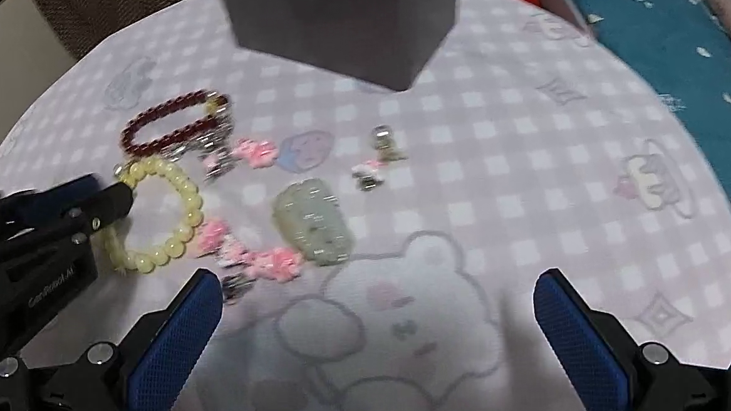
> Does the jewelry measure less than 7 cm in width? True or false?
true
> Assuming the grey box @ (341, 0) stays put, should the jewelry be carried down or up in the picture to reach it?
up
